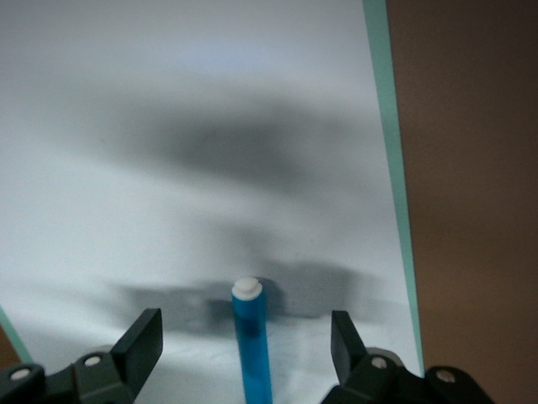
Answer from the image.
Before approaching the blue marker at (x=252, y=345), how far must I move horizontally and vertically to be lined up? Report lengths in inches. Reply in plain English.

Move the gripper 0.0 inches to the right and 0.6 inches down.

